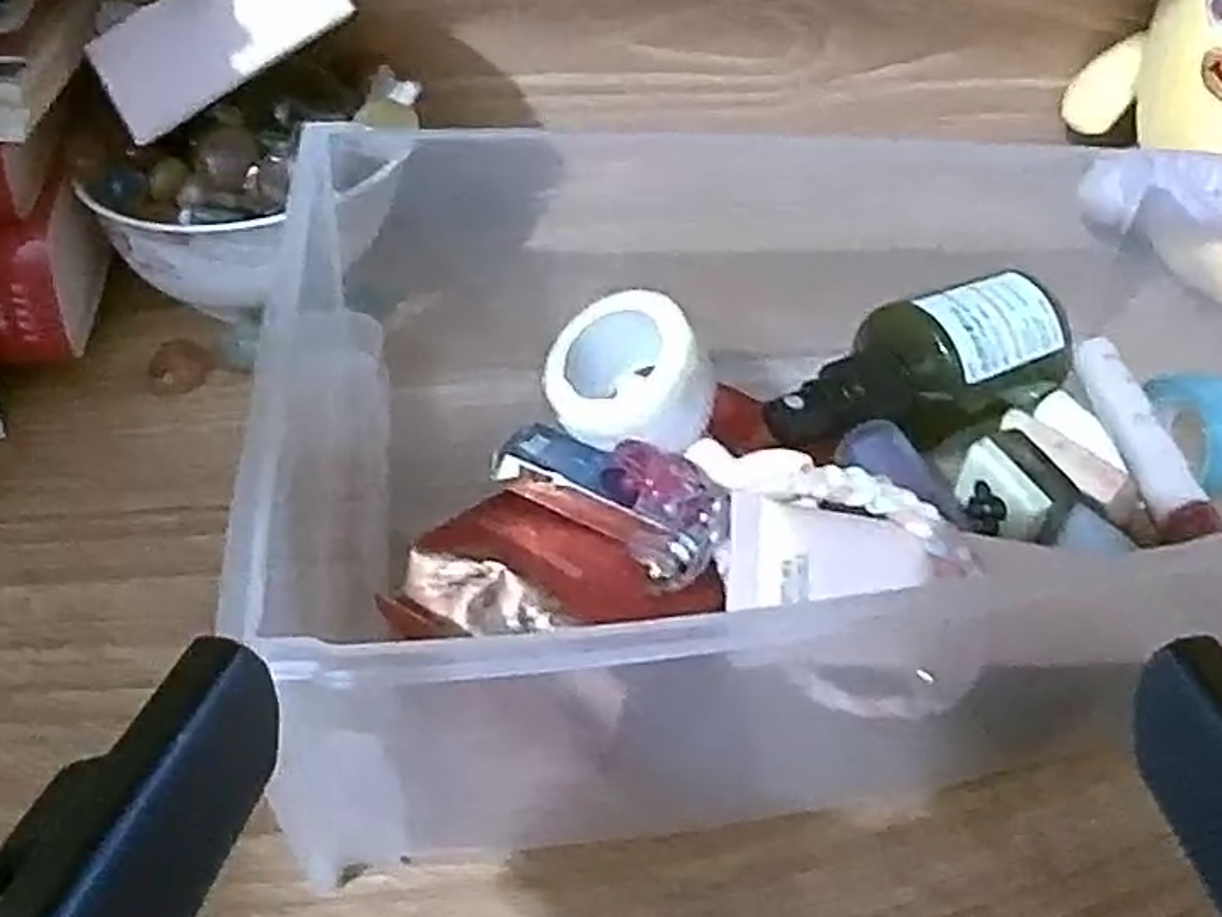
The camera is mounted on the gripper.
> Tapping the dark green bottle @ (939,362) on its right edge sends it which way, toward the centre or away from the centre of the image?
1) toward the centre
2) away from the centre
1
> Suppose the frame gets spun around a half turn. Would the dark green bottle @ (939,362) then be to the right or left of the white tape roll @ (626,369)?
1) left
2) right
1
